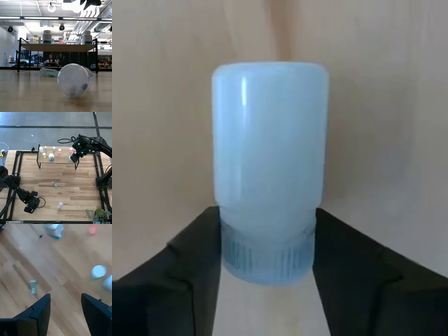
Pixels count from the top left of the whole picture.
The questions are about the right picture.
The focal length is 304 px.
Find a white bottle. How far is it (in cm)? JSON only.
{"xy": [271, 140], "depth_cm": 8.2}
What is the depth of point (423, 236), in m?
0.127
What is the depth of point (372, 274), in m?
0.063
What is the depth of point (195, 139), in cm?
10.6
